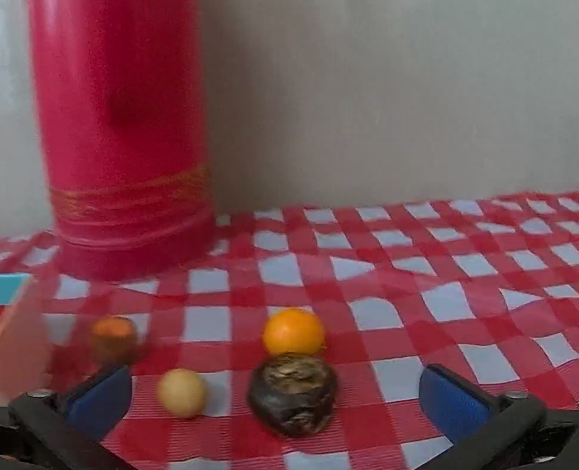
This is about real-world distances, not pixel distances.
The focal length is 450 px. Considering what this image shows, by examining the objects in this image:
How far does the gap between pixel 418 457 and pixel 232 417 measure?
0.313ft

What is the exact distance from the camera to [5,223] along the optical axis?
1.501 ft

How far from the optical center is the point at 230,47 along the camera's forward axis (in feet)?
1.404

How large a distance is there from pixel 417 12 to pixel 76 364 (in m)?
0.464

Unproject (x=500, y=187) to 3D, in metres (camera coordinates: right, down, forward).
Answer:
(0.268, -0.063, 0.520)

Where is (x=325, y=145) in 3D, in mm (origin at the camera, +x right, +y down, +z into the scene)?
(40, -98, 478)

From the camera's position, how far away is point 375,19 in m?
0.432

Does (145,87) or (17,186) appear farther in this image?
(17,186)

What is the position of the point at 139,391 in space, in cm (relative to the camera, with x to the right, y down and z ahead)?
(-8.4, 8.7, 22.8)

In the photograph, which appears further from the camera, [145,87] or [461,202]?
[461,202]

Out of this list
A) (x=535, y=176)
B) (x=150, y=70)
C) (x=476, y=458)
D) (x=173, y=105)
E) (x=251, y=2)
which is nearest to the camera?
(x=476, y=458)

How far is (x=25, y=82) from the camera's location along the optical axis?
0.405m

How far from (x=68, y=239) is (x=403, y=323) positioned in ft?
0.875

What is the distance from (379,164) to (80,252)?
1.075 ft

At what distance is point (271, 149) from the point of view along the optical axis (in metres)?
0.473

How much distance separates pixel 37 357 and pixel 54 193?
0.158 metres

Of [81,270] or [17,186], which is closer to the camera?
[81,270]

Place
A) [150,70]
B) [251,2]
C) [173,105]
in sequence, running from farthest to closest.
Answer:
[251,2]
[173,105]
[150,70]

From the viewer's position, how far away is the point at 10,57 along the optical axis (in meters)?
0.391

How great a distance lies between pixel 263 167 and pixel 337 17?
0.596ft

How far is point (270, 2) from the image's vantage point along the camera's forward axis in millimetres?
415

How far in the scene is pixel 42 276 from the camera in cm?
34.5

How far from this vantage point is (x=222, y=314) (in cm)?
29.8
